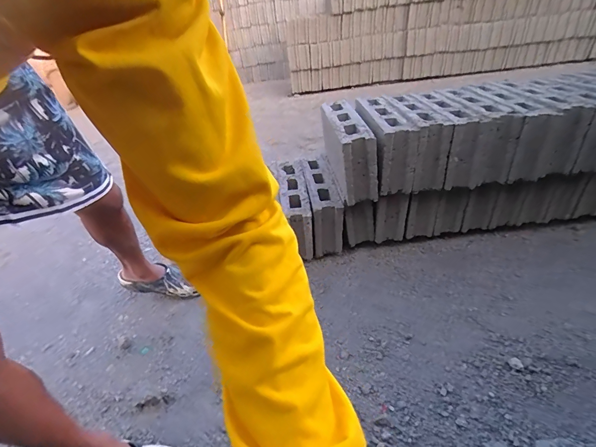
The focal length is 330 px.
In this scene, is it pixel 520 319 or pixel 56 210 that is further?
pixel 520 319

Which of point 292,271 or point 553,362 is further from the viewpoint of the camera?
point 553,362

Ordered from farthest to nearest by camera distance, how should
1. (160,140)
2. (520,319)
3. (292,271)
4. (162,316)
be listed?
(162,316), (520,319), (292,271), (160,140)

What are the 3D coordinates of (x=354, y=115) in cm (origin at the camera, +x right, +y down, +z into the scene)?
(17.9, -34.3, 104.4)

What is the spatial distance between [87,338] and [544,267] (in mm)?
1454

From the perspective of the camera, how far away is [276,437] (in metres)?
0.199

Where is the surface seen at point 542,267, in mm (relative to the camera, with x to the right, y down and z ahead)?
(804, 143, 1084)

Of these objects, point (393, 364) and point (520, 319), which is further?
point (520, 319)

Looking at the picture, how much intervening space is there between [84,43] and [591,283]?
1.346m

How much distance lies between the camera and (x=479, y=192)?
104.7cm

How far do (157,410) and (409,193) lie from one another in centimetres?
91.0

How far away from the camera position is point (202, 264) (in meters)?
0.228

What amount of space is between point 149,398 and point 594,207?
1538 millimetres

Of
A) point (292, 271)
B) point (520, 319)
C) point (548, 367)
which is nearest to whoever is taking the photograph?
point (292, 271)

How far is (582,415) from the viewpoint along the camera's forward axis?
68.0 cm

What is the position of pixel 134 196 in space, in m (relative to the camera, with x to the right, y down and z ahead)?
(-0.110, -0.018, 0.223)

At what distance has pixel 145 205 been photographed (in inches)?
8.68

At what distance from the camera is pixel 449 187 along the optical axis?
1024 mm

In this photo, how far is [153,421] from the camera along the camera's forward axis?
0.757m

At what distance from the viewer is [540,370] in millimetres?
768

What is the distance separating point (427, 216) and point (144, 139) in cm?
108.3

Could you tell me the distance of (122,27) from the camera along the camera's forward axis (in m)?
0.158

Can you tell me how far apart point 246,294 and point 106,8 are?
0.548 ft
